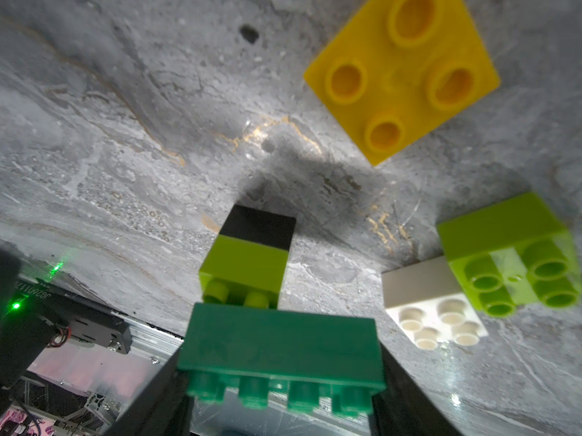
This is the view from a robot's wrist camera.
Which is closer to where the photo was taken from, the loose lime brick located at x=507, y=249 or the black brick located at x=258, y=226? The loose lime brick is closer.
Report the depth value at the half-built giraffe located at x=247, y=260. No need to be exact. Around 9 cm.
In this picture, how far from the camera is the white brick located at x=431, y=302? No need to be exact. About 10 cm from the camera.
